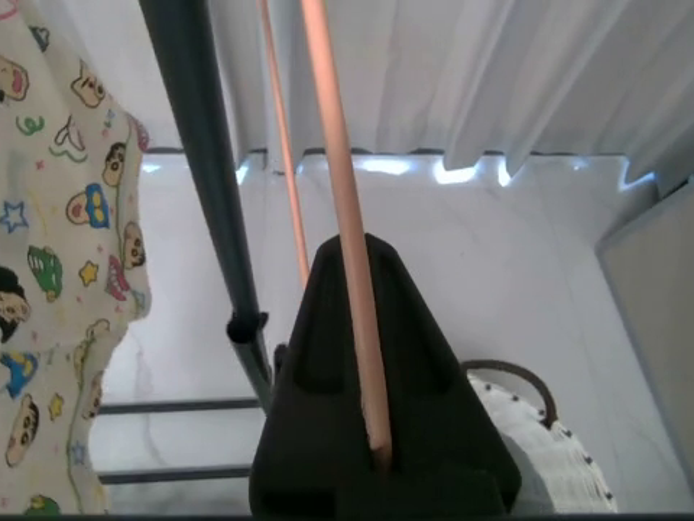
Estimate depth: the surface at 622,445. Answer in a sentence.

The depth at the surface at 622,445 is 1122 millimetres.

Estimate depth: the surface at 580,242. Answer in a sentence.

The depth at the surface at 580,242 is 1295 millimetres.

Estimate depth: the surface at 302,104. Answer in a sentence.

The depth at the surface at 302,104 is 1106 millimetres.

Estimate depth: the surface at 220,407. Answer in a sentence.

The depth at the surface at 220,407 is 1023 millimetres.

